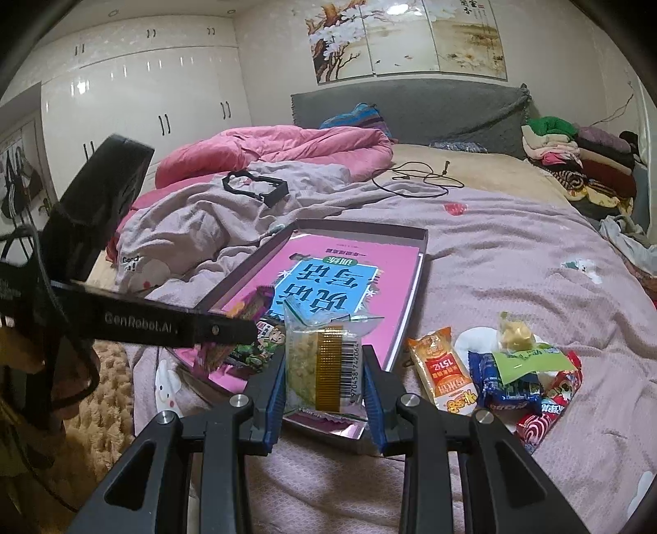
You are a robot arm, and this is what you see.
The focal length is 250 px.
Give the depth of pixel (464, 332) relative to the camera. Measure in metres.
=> Maybe 0.216 m.
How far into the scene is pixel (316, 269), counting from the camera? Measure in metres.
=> Pixel (316, 269) sits about 0.346 m away.
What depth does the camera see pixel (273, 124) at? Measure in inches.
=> Maybe 94.5 in.
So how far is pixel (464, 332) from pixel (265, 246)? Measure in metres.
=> Roughly 0.293 m.
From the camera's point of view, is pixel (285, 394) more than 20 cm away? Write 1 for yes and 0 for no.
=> 0
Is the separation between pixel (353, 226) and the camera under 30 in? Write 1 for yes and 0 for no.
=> 1
